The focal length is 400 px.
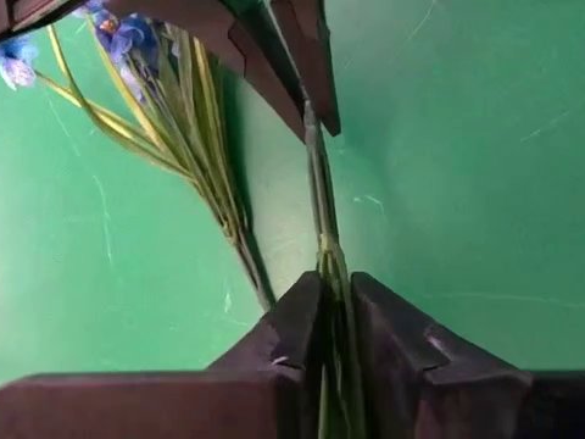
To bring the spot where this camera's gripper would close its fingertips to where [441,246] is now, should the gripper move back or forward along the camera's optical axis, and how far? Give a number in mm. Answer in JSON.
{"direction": "forward", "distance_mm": 73}

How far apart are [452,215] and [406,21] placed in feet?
0.335

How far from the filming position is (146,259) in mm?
227

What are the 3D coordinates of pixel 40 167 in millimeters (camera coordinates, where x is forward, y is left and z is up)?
(258, 164, 34)

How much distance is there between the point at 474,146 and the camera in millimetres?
183

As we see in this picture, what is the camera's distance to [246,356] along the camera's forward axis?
0.062 metres

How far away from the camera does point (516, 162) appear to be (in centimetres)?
17.7

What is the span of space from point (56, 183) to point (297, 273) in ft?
0.556

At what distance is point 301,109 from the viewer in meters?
0.143

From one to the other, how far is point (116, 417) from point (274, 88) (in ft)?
0.389

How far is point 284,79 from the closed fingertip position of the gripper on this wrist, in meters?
0.075

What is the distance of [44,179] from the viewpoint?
10.08 inches

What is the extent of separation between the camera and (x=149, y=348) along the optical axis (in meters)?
0.219

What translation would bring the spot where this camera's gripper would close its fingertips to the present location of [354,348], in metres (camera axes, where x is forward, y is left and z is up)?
(-0.008, -0.004, -0.013)

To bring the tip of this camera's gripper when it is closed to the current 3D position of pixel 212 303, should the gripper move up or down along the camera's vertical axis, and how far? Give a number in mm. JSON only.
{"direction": "down", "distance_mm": 25}

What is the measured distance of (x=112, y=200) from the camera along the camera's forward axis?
0.238 meters

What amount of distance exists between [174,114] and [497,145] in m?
0.163

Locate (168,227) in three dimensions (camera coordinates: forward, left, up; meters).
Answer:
(0.225, 0.070, -0.005)

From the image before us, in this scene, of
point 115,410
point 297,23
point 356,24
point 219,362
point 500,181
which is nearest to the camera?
point 115,410

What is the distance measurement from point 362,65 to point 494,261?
116 mm

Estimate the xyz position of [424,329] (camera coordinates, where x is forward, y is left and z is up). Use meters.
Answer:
(0.070, -0.024, -0.020)

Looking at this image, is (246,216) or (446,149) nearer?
(446,149)

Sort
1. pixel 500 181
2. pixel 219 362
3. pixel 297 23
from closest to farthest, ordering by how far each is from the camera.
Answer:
pixel 219 362
pixel 297 23
pixel 500 181

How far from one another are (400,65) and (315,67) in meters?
0.087

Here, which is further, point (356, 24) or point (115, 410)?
point (356, 24)

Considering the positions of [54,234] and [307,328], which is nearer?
[307,328]

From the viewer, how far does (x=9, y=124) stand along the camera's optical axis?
0.888 ft
